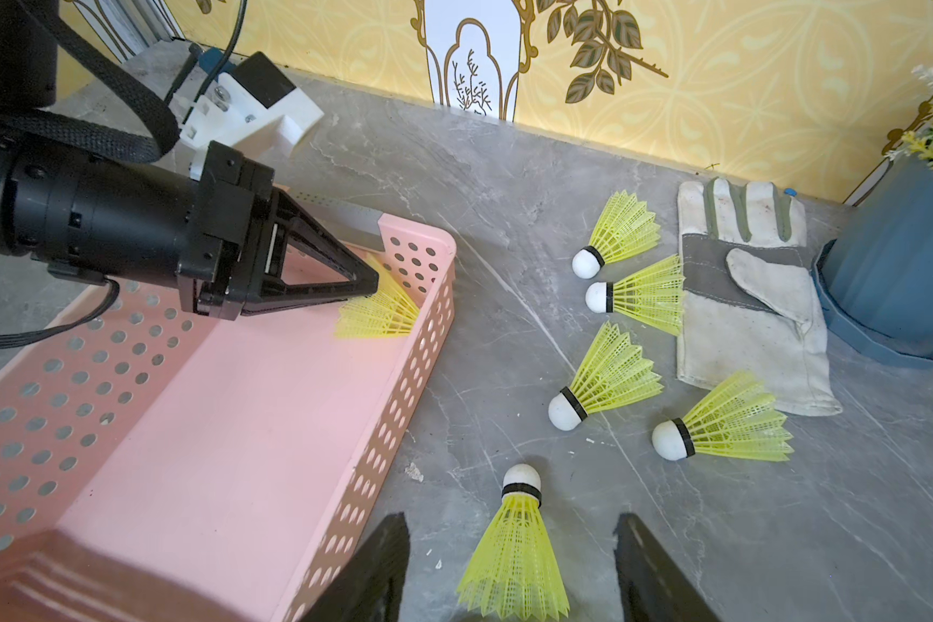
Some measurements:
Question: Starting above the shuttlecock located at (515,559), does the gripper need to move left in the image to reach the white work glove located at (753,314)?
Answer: no

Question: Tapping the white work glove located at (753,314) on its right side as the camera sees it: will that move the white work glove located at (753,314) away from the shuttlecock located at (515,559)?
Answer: no

